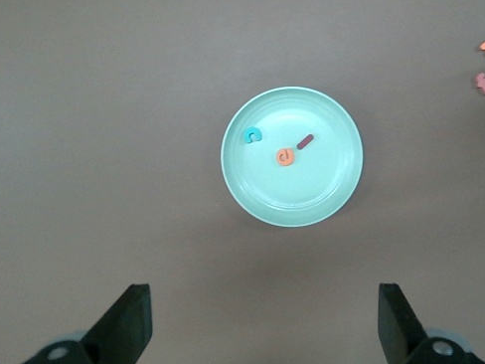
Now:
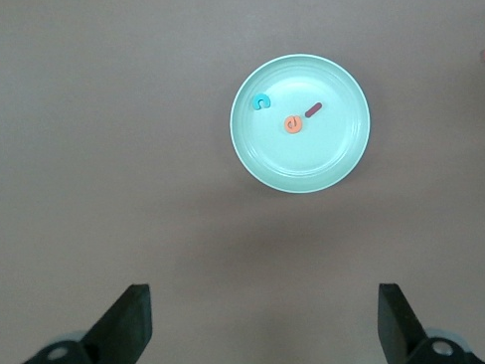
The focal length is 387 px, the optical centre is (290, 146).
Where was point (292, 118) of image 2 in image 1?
[284, 151]
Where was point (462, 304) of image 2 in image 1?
[468, 339]
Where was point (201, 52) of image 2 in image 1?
[191, 87]
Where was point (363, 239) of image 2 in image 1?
[361, 272]
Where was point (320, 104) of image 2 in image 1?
[312, 136]
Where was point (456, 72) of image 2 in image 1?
[448, 99]
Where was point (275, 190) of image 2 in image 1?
[269, 224]
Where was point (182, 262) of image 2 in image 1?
[175, 301]
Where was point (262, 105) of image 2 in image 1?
[254, 139]
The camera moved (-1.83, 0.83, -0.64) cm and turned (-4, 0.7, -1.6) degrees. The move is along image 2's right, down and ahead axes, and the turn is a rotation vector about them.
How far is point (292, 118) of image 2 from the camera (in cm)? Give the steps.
Same point in image 1: (284, 151)
Lens distortion: small
Corrected for the turn = (284, 151) rotated by (4, -0.7, 1.6) degrees = (279, 124)
Disparity in x = 279 - 292 = -13 px
Pixels from centre = 279 - 290 = -11 px
Depth = (focal length · move right - pixels from centre · move ahead) / disparity = (387 · (-1.83) - (-11) · (-0.64)) / (-13) = (-708.21 - 7.04) / (-13) = -715.25 / (-13) = 55.0 cm
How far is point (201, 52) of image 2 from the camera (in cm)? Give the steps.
Same point in image 1: (191, 87)
Lens distortion: small
Corrected for the turn = (191, 87) rotated by (4, -0.7, 1.6) degrees = (187, 56)
Disparity in x = 187 - 201 = -14 px
Pixels from centre = 187 - 290 = -103 px
Depth = (focal length · move right - pixels from centre · move ahead) / disparity = (387 · (-1.83) - (-103) · (-0.64)) / (-14) = (-708.21 - 65.92) / (-14) = -774.13 / (-14) = 55.3 cm
